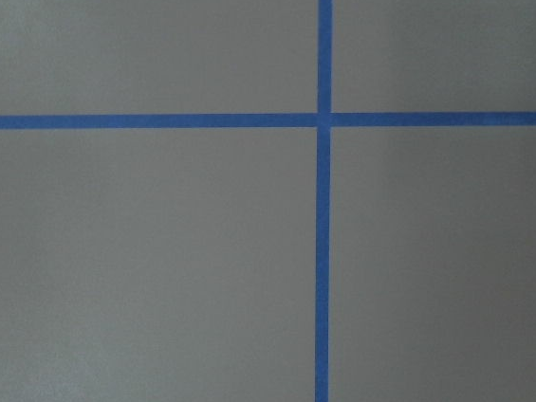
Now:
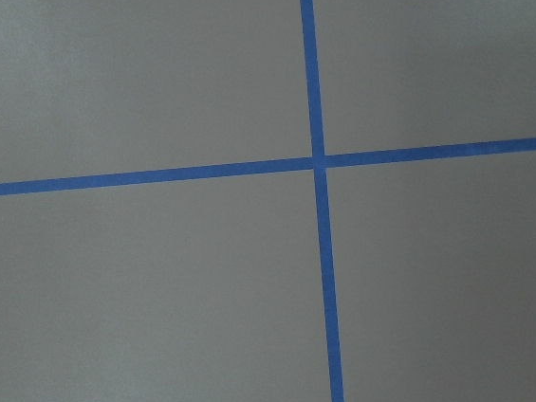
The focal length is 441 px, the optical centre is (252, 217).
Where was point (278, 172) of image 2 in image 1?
[278, 127]
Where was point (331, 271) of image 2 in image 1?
[327, 240]
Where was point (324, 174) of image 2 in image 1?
[329, 134]
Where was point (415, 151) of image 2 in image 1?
[429, 115]
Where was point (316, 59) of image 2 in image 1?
[330, 2]
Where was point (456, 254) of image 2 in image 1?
[462, 231]
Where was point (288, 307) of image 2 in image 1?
[278, 276]
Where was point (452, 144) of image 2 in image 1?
[468, 111]
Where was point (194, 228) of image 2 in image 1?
[179, 183]
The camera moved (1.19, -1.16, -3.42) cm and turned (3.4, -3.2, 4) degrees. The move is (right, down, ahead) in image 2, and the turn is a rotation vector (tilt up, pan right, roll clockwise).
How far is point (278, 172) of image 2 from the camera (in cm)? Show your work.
Same point in image 1: (278, 127)
Lens distortion: small
Without the rotation = (278, 127) rotated by (-3.4, 3.2, -4) degrees = (297, 151)
Parallax in y = 151 - 172 = -21 px
Pixels from centre = 151 - 217 = -66 px
Depth = (focal length · move down - pixels from centre · move ahead) / parallax = (441 · (-1.16) - (-66) · (-3.42)) / (-21) = (-511.56 - 225.72) / (-21) = -737.28 / (-21) = 35.1 cm
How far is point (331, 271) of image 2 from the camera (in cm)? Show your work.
Same point in image 1: (327, 240)
Lens distortion: small
Without the rotation = (327, 240) rotated by (-3.4, 3.2, -4) degrees = (355, 260)
Parallax in x = 355 - 331 = 24 px
Pixels from centre = 355 - 252 = 103 px
Depth = (focal length · move right - pixels from centre · move ahead) / parallax = (441 · 1.19 - 103 · (-3.42)) / 24 = (524.79 - (-352.26)) / 24 = 877.05 / 24 = 36.5 cm
